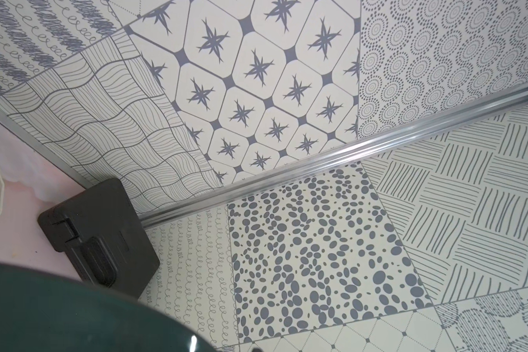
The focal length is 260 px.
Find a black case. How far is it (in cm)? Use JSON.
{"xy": [91, 226], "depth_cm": 48.8}
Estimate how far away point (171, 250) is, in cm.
69.0
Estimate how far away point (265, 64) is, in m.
0.452
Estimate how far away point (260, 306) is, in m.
0.530
